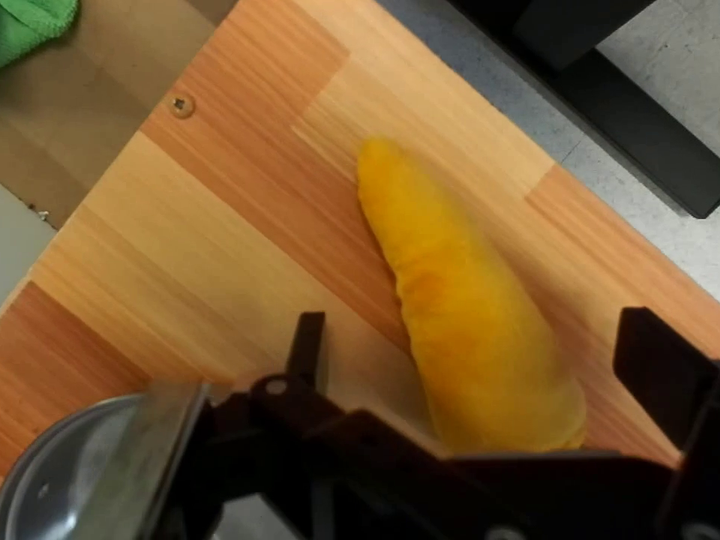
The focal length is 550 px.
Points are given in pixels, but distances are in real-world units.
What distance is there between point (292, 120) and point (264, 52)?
0.9 inches
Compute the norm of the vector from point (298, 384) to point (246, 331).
2.9 inches
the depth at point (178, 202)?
7.0 inches
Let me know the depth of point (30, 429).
7.5 inches
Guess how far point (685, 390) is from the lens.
4.7 inches
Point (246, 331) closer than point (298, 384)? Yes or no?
No
